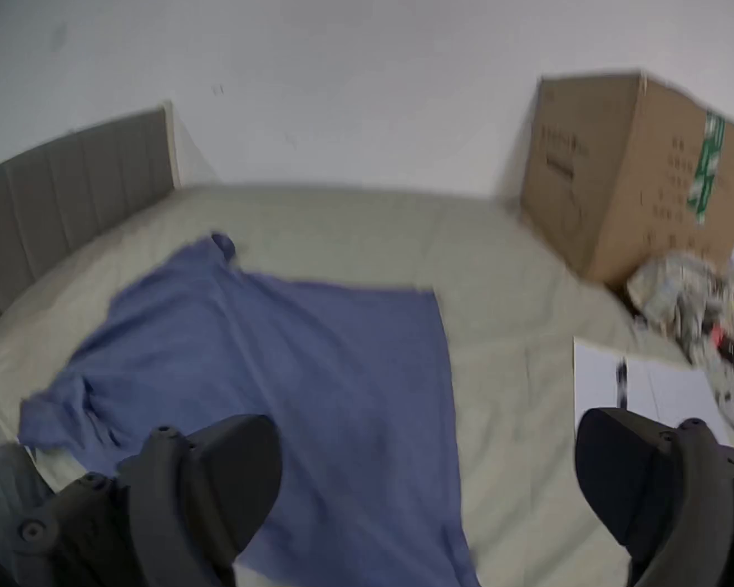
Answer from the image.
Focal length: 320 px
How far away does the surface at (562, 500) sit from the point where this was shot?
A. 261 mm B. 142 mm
A

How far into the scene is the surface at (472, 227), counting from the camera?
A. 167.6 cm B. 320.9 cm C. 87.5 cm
C

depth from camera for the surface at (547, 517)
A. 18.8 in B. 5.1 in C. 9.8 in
C

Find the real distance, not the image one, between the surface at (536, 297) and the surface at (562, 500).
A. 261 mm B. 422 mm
B

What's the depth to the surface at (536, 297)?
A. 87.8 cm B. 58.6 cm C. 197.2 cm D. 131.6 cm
B

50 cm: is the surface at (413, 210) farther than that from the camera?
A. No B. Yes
B

